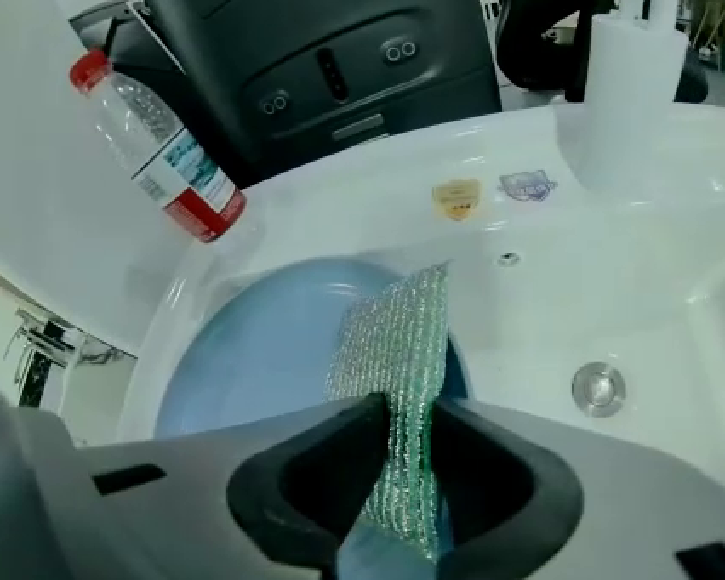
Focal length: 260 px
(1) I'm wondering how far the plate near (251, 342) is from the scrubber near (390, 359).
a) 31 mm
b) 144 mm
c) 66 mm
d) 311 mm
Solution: b
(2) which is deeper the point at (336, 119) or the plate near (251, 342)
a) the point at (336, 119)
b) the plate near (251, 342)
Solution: a
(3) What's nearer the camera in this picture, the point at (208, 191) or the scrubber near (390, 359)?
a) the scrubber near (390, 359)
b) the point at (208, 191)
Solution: a
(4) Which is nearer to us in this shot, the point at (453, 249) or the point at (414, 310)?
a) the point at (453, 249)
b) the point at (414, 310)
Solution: b
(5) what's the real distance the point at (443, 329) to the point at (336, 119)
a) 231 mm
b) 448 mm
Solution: b
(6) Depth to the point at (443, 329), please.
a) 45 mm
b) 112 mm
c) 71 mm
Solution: b
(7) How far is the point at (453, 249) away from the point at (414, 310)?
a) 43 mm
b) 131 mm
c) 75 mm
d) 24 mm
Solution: c
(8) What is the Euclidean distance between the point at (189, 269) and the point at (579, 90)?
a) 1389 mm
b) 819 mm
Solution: b
